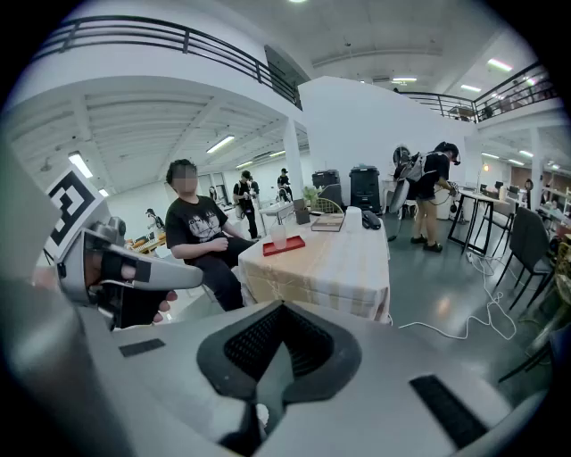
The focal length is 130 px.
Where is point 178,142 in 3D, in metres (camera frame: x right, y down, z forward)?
(-2.431, -2.060, 2.267)

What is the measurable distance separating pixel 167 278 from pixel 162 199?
589.0 cm

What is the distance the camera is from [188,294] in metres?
1.483

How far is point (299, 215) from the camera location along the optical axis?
2.909 feet

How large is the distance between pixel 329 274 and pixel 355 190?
8.962 ft

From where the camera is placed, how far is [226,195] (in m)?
5.008

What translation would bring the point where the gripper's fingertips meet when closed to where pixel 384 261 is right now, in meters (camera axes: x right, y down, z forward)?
(0.343, 0.045, 0.286)

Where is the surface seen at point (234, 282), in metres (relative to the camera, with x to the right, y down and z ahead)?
(-0.287, 0.284, 0.709)

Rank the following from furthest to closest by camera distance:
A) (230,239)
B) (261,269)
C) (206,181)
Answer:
(206,181)
(230,239)
(261,269)

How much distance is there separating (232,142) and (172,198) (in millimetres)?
3046

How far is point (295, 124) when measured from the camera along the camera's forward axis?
2.856 m

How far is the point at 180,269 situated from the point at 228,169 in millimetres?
5947

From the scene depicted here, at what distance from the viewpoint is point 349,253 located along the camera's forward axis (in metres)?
0.487

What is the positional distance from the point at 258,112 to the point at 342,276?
11.147 ft

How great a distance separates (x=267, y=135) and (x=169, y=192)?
4.056 m

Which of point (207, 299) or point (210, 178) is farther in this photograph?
point (210, 178)

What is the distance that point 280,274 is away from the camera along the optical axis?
0.477 metres

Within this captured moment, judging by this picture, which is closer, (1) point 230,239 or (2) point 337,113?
(1) point 230,239

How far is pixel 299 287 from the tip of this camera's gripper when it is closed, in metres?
0.374

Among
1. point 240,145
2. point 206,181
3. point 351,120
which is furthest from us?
point 206,181

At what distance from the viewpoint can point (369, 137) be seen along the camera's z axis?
2.426 m

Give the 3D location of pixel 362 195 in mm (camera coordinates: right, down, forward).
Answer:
(1604, -769, 2510)

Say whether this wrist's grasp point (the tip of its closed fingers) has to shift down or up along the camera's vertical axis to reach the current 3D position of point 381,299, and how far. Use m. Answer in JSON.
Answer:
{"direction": "down", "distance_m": 0.135}

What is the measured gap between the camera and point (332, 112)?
253.9cm

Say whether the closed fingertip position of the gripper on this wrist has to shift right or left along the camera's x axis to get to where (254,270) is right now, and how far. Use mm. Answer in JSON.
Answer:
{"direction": "left", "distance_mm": 124}

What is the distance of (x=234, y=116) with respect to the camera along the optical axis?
2.205 metres

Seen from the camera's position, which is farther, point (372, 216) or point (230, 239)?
point (230, 239)
